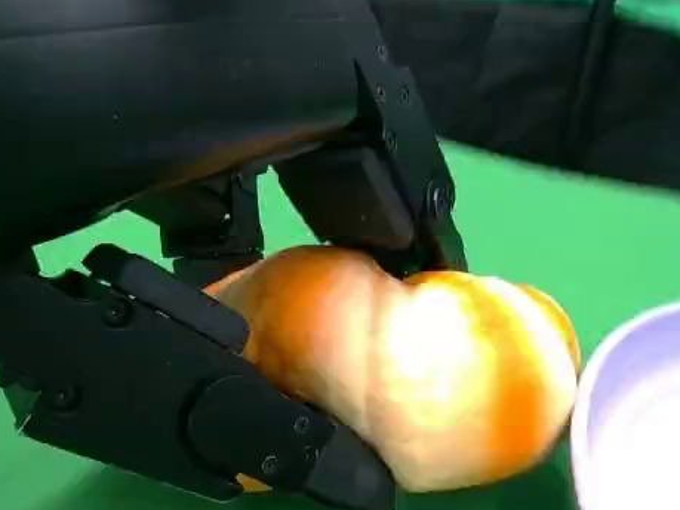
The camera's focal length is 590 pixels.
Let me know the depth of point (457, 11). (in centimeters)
64.5 centimeters
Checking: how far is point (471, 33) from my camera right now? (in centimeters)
65.0 centimeters
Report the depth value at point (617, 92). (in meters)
0.651 meters
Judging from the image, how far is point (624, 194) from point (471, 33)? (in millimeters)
349 millimeters
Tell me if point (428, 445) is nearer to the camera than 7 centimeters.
Nope
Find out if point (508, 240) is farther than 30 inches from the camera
Nope
